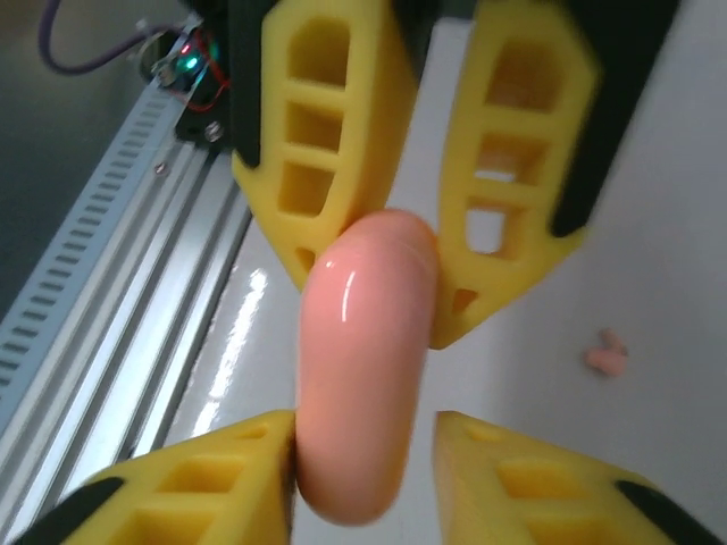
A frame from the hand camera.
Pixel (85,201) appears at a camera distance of 337 mm.
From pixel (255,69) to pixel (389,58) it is 23 mm.
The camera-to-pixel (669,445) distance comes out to 264 mm.
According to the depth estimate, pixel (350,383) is 70 mm from the camera.
